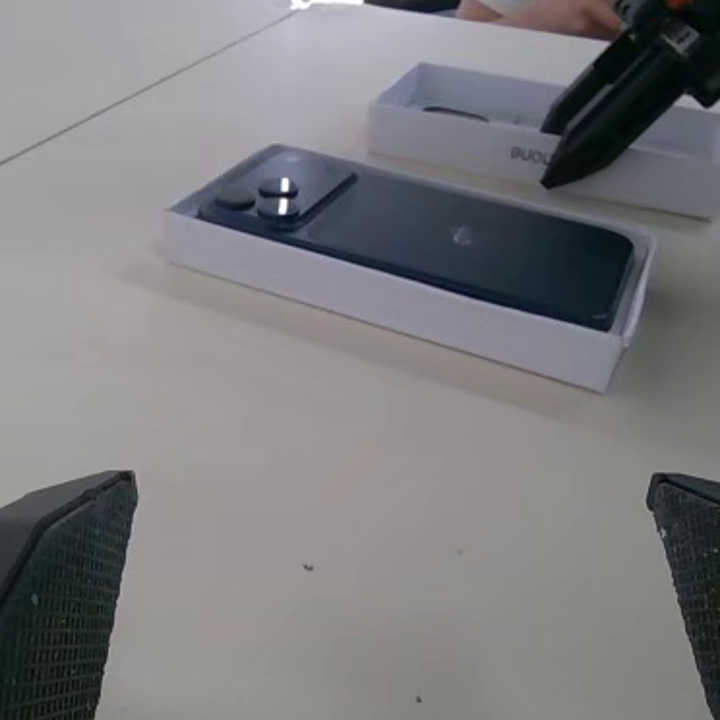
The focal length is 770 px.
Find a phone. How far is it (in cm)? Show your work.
Location: (360, 196)
Edges: (220, 180), (624, 285)
Size in the image = √((624 - 220)² + (285 - 180)²) = 417 px
True size ≈ 16.0 cm
Distance from the camera = focal length × true size / size in the image = 770 × 16.0 / 417 = 29.5 cm
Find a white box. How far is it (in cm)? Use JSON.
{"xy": [680, 167], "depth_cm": 34.9}
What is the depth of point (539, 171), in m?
0.38
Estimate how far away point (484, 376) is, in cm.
25.4
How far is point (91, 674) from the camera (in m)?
0.09
